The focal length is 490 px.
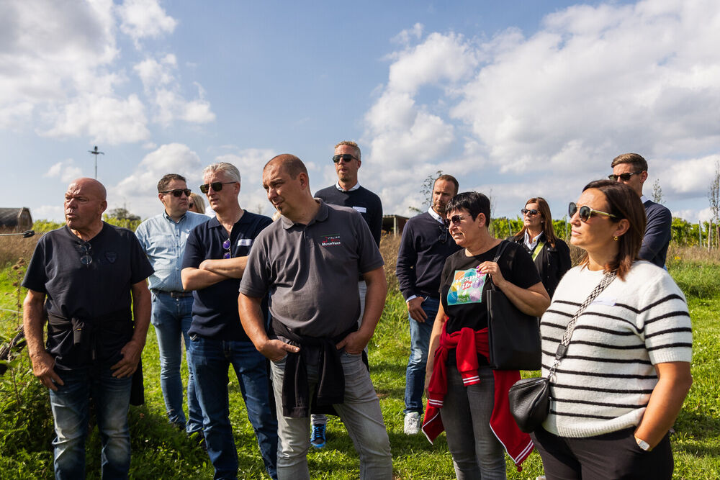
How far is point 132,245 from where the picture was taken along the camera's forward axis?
11.6ft

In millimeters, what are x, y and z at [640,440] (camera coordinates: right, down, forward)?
(1101, 786, 1916)

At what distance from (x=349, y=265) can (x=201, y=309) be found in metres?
1.33

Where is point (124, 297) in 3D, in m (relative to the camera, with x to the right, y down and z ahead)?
(-1.64, 0.40, 3.39)

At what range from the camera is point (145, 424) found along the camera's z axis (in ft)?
14.1

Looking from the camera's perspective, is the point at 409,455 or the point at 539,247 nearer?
the point at 409,455

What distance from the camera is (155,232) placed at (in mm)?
4996

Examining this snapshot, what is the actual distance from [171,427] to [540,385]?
3521 millimetres

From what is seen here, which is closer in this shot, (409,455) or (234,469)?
(234,469)

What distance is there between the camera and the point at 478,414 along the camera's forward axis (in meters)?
2.91

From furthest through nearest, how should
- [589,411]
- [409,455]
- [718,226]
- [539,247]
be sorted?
[718,226] → [539,247] → [409,455] → [589,411]

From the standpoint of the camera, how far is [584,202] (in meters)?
2.19

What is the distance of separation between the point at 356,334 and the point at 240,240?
1308 mm

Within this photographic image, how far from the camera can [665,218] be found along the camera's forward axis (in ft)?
14.5

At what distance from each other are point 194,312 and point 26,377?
1.47 m

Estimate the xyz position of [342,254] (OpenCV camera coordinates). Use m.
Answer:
(-0.11, 0.09, 2.96)

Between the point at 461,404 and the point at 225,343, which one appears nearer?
the point at 461,404

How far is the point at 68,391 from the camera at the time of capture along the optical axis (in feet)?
10.5

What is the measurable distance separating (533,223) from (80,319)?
4260 mm

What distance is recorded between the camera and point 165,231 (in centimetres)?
497

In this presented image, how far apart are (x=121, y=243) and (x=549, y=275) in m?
3.93

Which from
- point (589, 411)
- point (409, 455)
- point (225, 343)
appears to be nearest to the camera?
point (589, 411)

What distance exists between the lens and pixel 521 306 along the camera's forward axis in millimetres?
2855
